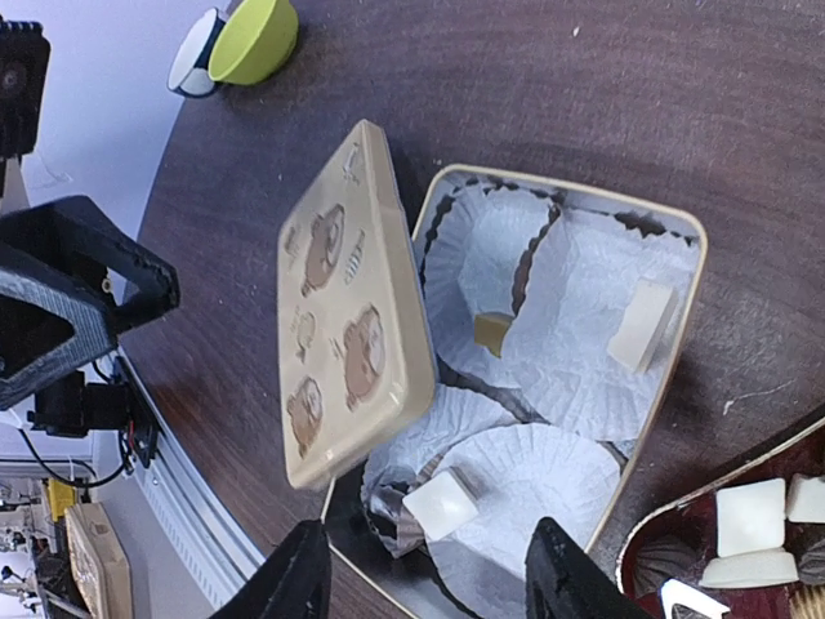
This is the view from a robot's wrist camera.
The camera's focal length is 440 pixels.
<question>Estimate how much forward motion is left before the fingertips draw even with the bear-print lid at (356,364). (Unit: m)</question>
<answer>around 0.083 meters</answer>
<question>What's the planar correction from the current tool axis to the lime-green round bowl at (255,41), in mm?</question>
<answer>147 millimeters left / 173 millimeters up</answer>
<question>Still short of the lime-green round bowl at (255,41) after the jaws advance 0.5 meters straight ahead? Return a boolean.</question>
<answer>false</answer>
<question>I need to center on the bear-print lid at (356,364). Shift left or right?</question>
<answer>left</answer>
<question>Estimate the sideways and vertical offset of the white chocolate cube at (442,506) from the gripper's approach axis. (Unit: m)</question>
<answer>0.009 meters right / 0.074 meters down</answer>
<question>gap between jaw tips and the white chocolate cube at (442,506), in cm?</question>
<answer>around 10.5 centimeters</answer>
